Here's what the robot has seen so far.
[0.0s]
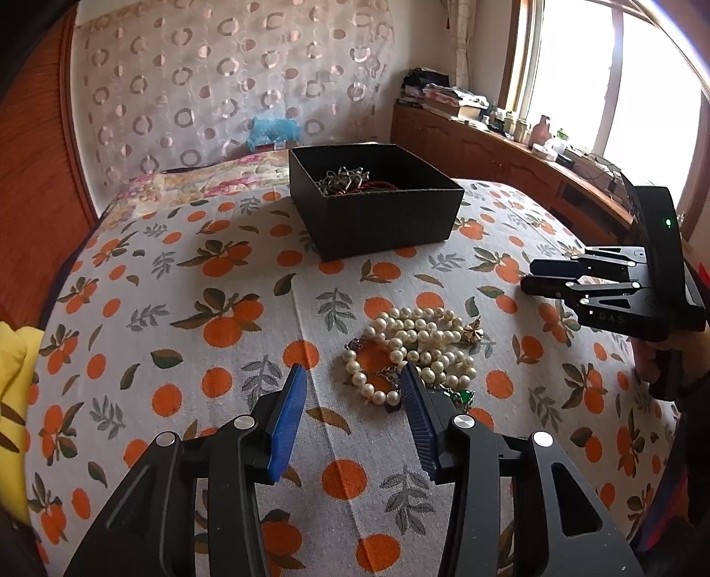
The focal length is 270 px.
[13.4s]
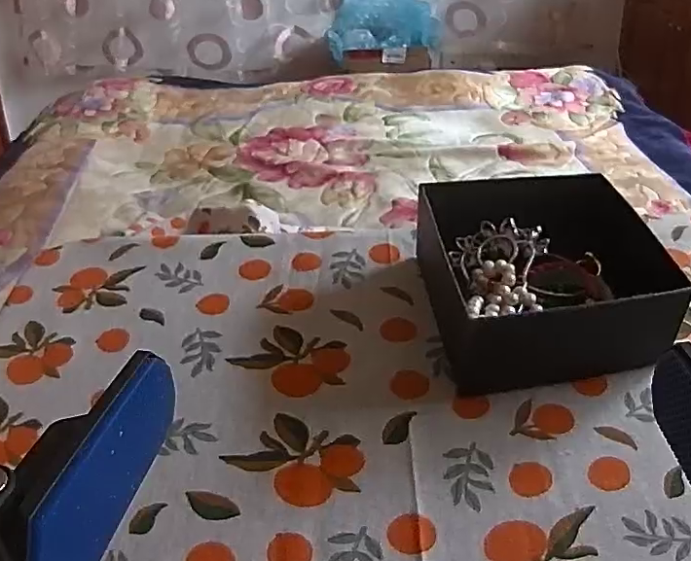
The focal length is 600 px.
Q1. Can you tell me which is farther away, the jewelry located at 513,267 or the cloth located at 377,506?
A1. The jewelry

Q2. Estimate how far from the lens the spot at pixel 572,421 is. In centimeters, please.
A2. 28.8 centimeters

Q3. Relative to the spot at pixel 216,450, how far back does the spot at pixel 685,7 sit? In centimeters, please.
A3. 135.0 centimeters

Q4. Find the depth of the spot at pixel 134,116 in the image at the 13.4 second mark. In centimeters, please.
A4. 127.5 centimeters

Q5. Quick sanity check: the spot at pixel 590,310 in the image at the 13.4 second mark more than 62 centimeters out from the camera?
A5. Nope

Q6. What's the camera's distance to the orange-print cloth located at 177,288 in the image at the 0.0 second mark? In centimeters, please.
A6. 18.1 centimeters

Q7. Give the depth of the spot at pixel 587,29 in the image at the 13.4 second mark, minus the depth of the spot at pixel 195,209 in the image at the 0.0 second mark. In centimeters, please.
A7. 177.7 centimeters

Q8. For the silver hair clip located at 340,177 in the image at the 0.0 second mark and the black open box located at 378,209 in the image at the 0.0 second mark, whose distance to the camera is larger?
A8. The silver hair clip

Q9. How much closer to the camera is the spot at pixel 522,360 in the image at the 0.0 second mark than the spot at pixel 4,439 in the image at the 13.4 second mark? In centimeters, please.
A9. 11.8 centimeters

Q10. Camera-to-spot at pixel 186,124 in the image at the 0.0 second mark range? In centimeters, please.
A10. 131.3 centimeters

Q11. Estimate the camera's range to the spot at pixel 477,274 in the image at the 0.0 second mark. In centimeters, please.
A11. 22.2 centimeters

